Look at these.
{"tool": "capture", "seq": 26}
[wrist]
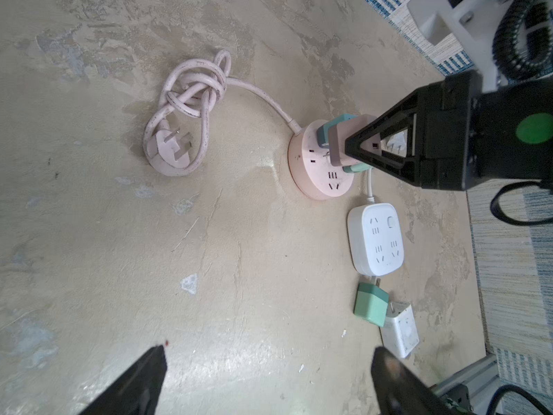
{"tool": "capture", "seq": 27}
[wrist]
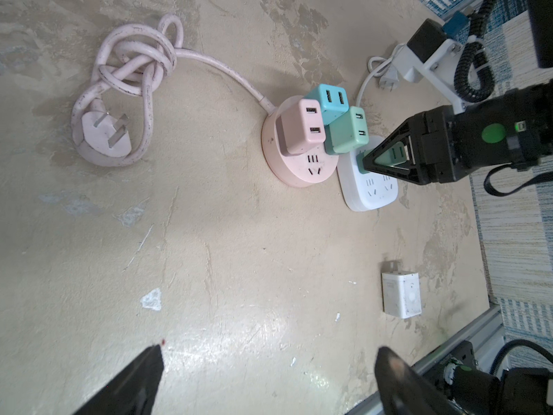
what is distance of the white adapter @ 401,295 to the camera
343 mm.

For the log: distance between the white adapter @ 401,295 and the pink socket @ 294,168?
239 mm.

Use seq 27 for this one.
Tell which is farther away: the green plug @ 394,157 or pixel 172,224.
The green plug @ 394,157.

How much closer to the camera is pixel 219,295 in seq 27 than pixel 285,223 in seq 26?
65 mm.

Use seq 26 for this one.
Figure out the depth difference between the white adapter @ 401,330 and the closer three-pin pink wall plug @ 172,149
152 mm.

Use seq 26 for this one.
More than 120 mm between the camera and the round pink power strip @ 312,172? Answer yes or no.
Yes.

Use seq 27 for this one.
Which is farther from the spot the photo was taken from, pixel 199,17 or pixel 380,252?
Pixel 380,252.

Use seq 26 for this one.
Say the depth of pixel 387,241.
365 mm.

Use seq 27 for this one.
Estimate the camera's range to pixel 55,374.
162 mm.

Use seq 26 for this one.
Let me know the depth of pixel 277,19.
334 mm.

